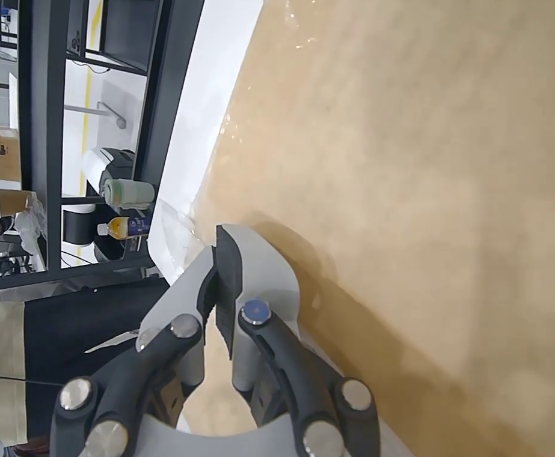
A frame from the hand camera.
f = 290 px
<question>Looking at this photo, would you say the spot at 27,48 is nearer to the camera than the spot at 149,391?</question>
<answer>No.</answer>
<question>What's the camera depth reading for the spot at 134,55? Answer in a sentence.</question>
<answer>Along the camera's viewing axis, the spot at 134,55 is 1.223 metres out.</answer>
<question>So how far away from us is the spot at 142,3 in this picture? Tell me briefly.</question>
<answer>The spot at 142,3 sits 1.141 metres from the camera.</answer>
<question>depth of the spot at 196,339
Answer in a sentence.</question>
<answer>Looking through the camera, the spot at 196,339 is about 0.075 metres away.</answer>
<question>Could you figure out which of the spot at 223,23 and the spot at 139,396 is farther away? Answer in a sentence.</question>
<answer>When the spot at 223,23 and the spot at 139,396 are compared by camera distance, the farther is the spot at 223,23.</answer>
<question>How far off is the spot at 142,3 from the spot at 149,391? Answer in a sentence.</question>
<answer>Going straight from the spot at 149,391 to the spot at 142,3 covers 1.577 metres.</answer>
